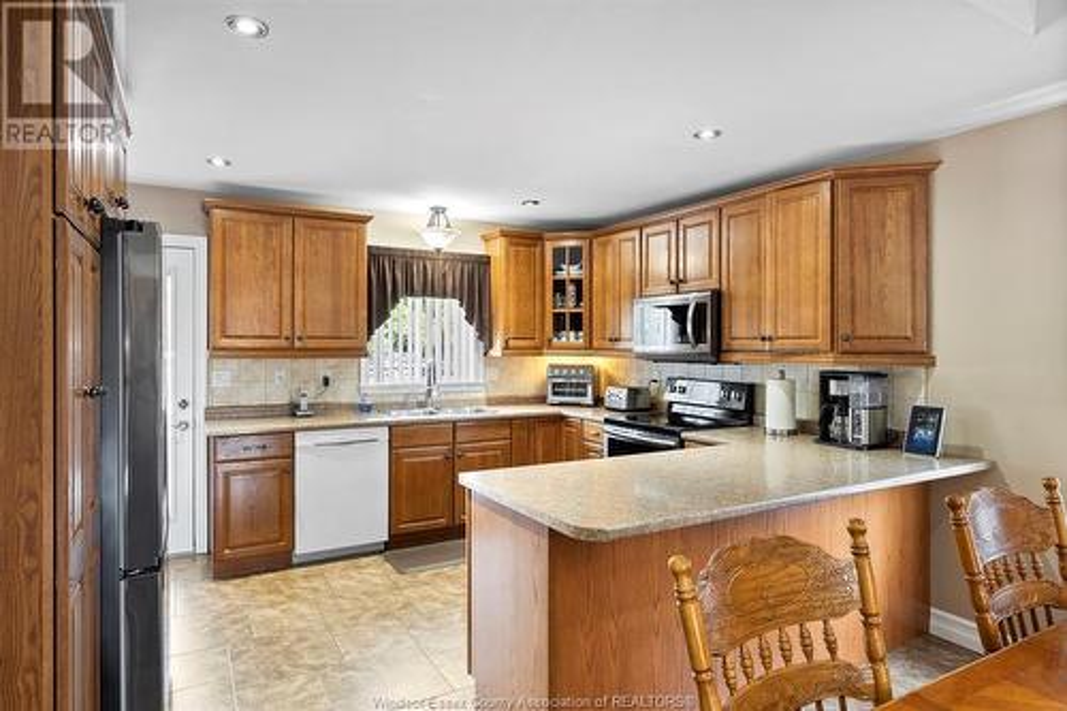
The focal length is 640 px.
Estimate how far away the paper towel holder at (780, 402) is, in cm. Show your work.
Opposite edges: (778, 370), (780, 435)
Physical size: about 37.6 cm
Apparent size = sqrt((780 - 778)^2 + (435 - 370)^2) = 65 px
Depth = focal length * physical size / apparent size = 640 * 37.6 / 65 = 370.2 cm
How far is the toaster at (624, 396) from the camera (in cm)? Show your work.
Opposite edges: (603, 398), (652, 398)
Physical size: about 36.6 cm
Apparent size = 652 - 603 = 49 px
Depth = focal length * physical size / apparent size = 640 * 36.6 / 49 = 478.0 cm
